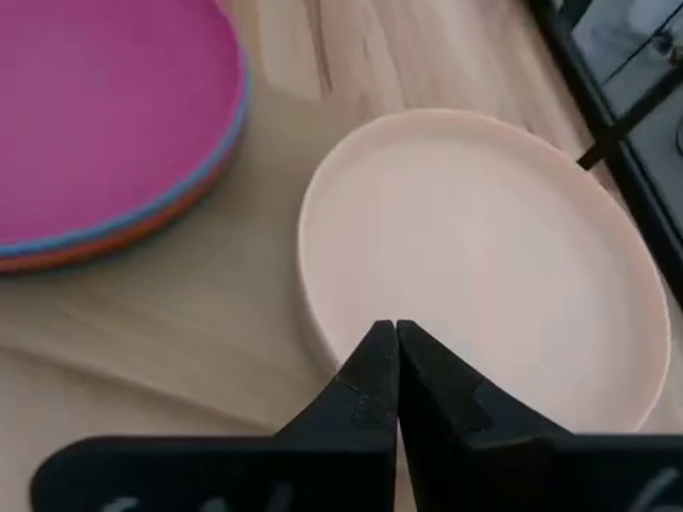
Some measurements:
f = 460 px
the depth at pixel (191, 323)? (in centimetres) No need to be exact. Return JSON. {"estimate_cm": 21}
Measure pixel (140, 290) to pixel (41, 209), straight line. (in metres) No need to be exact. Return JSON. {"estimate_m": 0.06}
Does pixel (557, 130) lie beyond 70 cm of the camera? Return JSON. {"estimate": false}
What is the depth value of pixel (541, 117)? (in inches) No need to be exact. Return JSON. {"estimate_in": 16}
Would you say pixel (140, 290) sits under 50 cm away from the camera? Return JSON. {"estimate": true}
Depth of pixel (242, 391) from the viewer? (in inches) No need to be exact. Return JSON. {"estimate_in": 8}
